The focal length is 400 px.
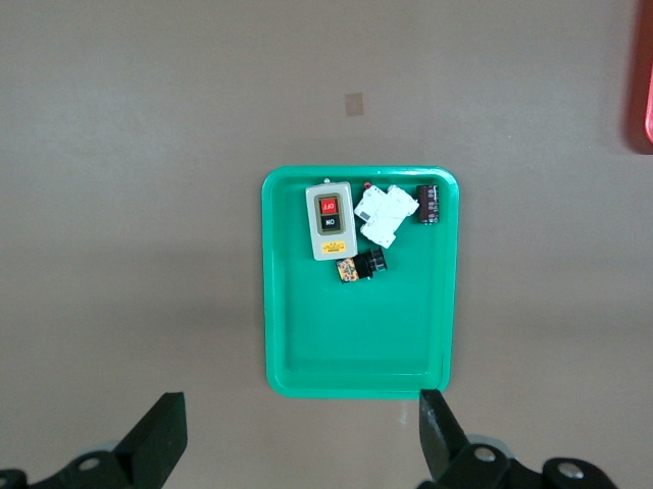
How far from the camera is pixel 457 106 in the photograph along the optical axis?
20.91 inches

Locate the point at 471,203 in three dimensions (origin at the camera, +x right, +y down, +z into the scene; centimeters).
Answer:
(19.9, -6.4, 55.1)

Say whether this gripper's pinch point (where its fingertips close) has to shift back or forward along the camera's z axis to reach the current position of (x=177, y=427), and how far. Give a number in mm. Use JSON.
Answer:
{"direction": "back", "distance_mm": 22}

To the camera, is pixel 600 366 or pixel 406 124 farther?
pixel 600 366

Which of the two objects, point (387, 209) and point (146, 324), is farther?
point (146, 324)

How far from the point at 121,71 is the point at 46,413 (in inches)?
21.21

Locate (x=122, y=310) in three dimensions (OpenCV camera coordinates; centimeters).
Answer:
(-31.2, 9.3, 59.3)

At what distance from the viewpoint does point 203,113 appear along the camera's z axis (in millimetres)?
543

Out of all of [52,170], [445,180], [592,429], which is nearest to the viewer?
[445,180]

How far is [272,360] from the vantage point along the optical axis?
568 millimetres

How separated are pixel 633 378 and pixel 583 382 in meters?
0.073

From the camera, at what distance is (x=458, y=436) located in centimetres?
11.5

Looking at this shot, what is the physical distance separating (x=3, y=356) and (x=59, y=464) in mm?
198

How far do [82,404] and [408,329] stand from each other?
52.6 centimetres

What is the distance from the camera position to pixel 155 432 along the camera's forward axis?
0.407 feet

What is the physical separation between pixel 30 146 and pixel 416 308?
23.65 inches

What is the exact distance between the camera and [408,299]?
0.576 meters

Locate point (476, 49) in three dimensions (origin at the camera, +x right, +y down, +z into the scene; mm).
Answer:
(195, -264, 519)

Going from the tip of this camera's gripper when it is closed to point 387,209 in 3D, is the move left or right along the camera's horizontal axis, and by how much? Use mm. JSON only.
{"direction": "right", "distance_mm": 86}

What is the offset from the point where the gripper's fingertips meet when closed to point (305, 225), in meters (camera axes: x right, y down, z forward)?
(-0.024, -0.095, 0.397)

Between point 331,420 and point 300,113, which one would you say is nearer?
point 300,113

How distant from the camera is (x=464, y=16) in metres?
0.513

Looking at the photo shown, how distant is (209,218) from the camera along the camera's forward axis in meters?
0.566

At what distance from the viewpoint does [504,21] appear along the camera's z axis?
20.17 inches

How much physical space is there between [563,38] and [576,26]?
20 millimetres

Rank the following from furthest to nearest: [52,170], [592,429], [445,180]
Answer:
[592,429] → [52,170] → [445,180]

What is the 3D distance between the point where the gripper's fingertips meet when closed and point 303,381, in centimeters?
44.6
